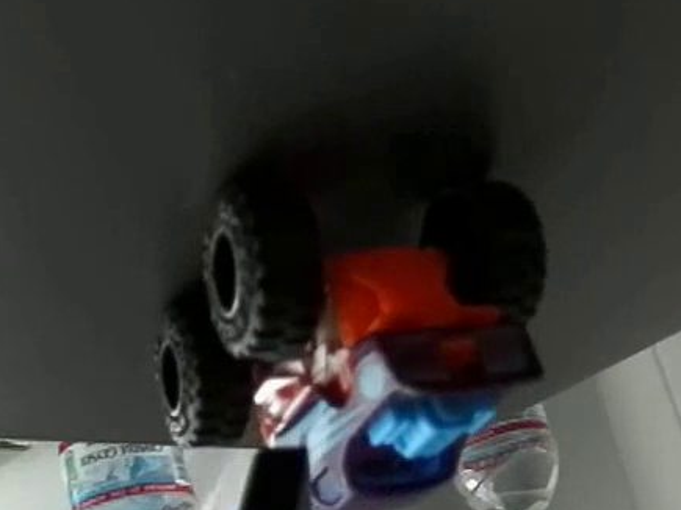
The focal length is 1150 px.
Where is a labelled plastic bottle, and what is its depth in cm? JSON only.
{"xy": [503, 479], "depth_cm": 62.3}
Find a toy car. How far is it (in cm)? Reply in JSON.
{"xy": [365, 343], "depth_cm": 17.3}
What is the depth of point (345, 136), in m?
0.17
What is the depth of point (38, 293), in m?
0.20
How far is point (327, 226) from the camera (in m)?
0.20
